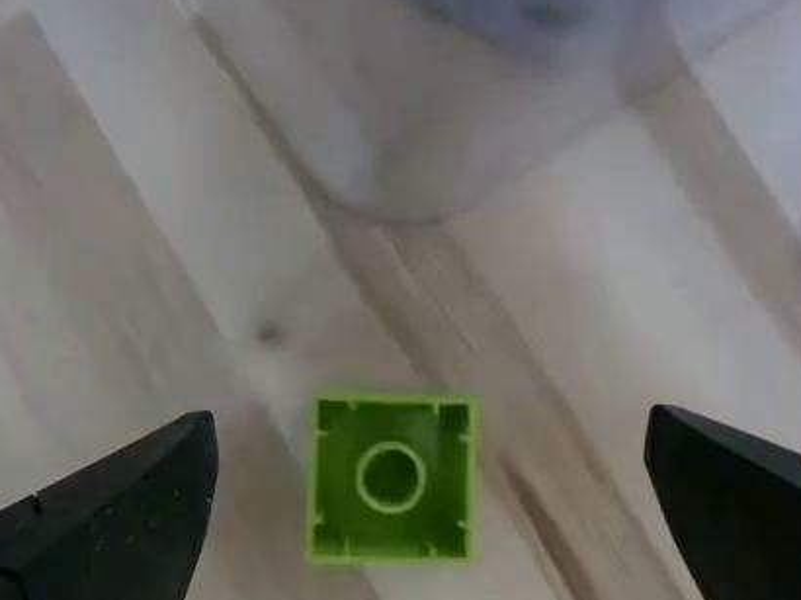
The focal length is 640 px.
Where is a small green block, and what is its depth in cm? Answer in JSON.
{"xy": [393, 440], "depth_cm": 12.2}
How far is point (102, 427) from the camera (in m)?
0.139
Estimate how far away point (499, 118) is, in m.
0.152
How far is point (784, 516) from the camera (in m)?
0.076
